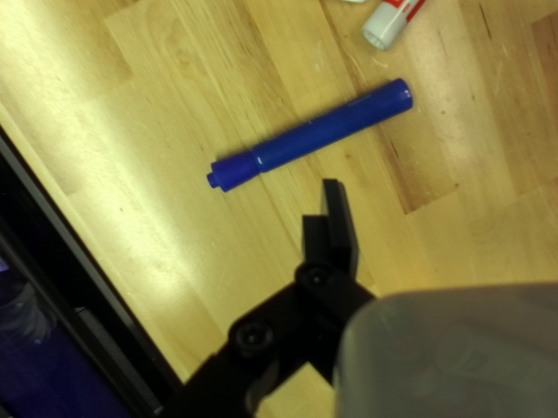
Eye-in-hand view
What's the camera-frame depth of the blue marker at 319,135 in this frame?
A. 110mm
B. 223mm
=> B.
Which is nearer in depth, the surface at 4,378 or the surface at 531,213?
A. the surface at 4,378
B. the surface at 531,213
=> B.
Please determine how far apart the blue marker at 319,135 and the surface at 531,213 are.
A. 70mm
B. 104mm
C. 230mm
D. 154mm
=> D.
